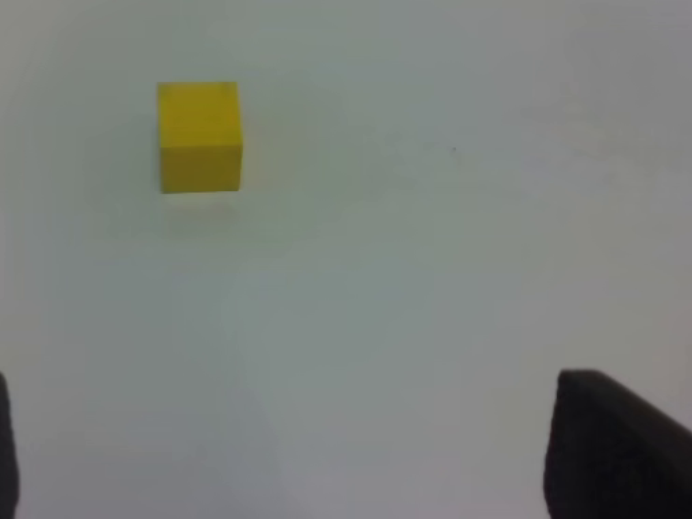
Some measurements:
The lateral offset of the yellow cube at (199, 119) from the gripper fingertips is 3.3cm left.
